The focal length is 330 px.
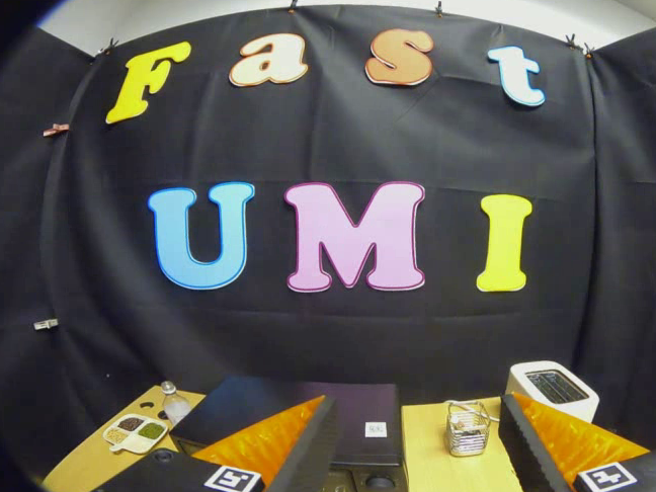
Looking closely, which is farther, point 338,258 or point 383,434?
point 338,258

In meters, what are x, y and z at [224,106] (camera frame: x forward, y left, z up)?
(0.853, 0.326, 0.453)

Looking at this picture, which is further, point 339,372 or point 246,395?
point 339,372

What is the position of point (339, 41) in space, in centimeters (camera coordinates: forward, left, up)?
(84.2, 1.9, 72.1)

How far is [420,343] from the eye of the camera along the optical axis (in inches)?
33.15

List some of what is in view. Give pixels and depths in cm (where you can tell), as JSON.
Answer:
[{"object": "divided dish", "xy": [136, 432]}, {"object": "small clear bottle", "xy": [172, 403]}, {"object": "white toaster", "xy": [554, 390], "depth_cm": 42.1}, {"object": "little wire basket", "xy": [468, 427]}, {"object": "black toaster oven", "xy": [357, 455], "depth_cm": 32.2}]

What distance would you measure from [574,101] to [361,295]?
1.047 m

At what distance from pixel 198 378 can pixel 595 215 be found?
139.4 centimetres

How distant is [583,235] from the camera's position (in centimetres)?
82.4

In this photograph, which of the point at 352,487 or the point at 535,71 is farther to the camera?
the point at 535,71

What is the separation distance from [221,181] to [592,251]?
45.71 inches

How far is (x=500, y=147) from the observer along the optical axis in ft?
2.751

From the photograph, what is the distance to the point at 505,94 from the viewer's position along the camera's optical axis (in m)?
0.834

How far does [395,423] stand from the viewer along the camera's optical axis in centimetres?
38.5

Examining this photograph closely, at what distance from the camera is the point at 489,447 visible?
0.470 metres

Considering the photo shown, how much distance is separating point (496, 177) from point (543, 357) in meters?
0.674

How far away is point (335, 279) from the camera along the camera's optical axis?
0.859m

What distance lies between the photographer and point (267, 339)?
0.866 metres
